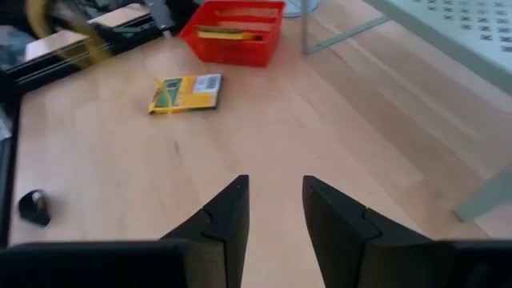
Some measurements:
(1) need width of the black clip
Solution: That'd be about 3 cm.
